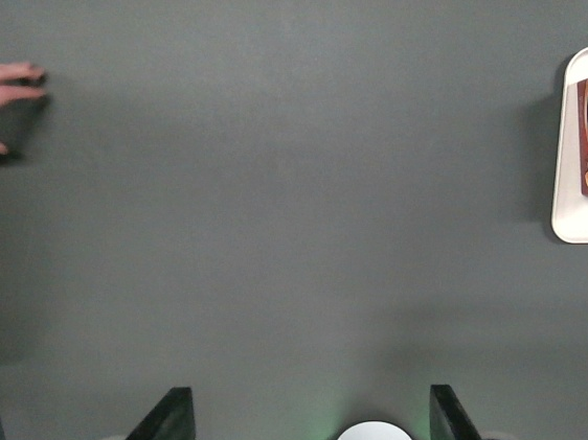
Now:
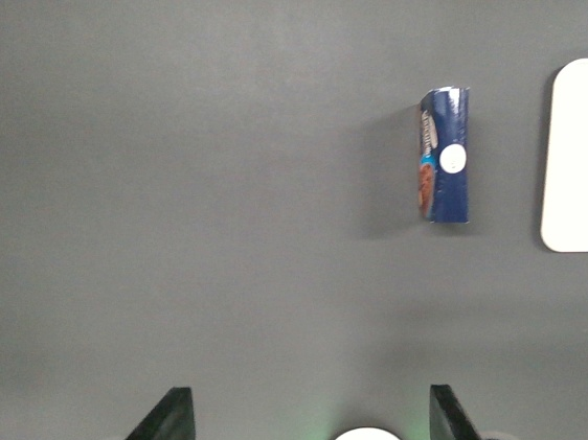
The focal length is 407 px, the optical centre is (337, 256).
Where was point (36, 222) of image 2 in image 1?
out of view
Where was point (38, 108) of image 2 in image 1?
out of view
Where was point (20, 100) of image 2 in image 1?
out of view
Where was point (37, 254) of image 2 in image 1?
out of view
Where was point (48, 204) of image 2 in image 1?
out of view
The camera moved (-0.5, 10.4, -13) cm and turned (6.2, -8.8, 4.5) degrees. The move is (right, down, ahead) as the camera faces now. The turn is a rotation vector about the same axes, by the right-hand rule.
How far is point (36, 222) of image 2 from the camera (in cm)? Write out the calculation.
Same point in image 1: out of view, so can't triangulate
Estimated depth ≈ 59.0 cm
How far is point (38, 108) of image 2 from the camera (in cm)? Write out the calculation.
Same point in image 1: out of view, so can't triangulate
Estimated depth ≈ 54.3 cm
